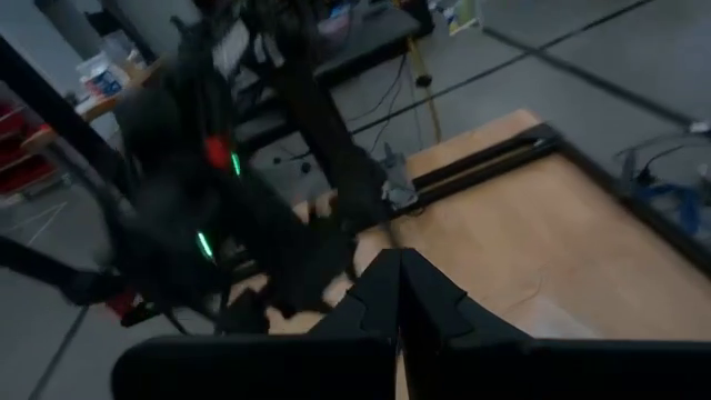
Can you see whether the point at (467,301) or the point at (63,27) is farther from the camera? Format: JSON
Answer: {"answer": "point at (63,27)"}
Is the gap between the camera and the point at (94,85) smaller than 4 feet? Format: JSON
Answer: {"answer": false}
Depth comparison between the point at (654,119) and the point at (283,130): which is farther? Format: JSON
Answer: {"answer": "point at (654,119)"}
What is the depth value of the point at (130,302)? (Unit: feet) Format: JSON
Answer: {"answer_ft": 2.6}
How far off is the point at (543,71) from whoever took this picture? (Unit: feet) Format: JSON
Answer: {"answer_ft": 7.8}
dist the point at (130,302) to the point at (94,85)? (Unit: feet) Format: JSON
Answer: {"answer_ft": 7.5}
